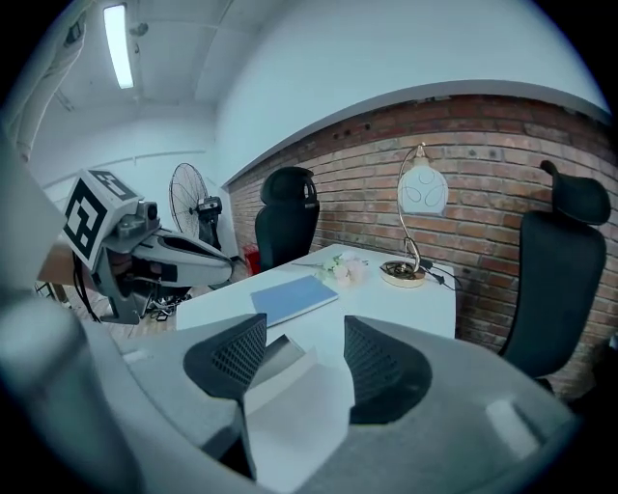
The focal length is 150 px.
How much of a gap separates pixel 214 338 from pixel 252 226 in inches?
75.80

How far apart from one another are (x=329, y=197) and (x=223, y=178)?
1971mm

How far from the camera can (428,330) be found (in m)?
0.23

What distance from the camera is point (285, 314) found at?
1.078ft

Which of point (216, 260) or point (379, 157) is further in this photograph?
point (379, 157)

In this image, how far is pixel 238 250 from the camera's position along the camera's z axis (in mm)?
2630

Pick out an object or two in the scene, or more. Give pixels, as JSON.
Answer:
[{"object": "glasses case", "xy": [279, 364]}]

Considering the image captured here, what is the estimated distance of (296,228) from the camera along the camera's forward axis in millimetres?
684

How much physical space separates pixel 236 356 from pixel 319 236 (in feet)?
3.16

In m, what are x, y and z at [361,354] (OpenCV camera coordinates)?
(0.031, 0.064, 0.071)

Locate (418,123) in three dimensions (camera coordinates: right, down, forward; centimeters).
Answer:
(46.2, -50.3, 42.9)

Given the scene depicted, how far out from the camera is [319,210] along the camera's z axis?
0.87m

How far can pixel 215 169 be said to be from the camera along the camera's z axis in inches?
88.31

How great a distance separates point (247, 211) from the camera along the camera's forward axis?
73.43 inches

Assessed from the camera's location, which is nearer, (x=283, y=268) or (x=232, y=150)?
(x=283, y=268)

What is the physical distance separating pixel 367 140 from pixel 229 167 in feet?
5.90

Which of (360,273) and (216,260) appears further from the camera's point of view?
(360,273)

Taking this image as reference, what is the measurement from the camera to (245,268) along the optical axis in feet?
7.78
